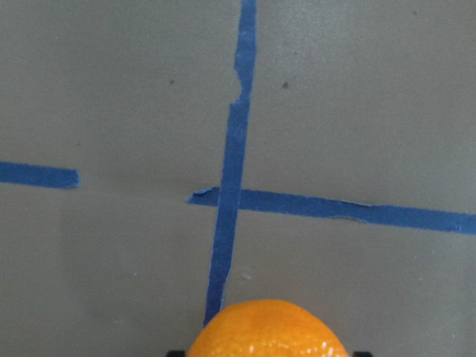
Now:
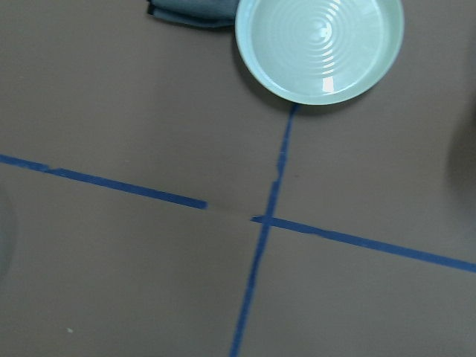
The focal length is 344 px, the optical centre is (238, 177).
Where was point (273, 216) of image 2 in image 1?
[242, 186]
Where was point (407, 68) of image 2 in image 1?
out of view
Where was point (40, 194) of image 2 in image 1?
out of view
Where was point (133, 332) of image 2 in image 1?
out of view
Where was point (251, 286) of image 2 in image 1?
out of view
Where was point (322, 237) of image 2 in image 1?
[359, 222]
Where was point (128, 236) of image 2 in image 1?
out of view
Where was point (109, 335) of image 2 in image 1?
out of view
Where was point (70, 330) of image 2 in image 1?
out of view
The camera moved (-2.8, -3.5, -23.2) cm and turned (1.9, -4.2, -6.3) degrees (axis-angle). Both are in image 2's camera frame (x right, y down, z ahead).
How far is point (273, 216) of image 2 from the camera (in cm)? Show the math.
Match in image 1: (242, 186)
Lens distortion: small
Corrected for the turn = (242, 186) rotated by (-1.9, 4.2, 6.3) degrees = (266, 199)
Parallax in y = 199 - 216 = -17 px
Pixels from centre = 199 - 177 = 22 px
Depth = (focal length * move down - pixels from centre * move ahead) / parallax = (344 * (-3.5) - 22 * (-23.2)) / (-17) = (-1204 - (-510.4)) / (-17) = -693.6 / (-17) = 40.8 cm
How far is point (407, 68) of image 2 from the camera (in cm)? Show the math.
Match in image 1: out of view, so can't triangulate
Depth by eye: about 40.0 cm
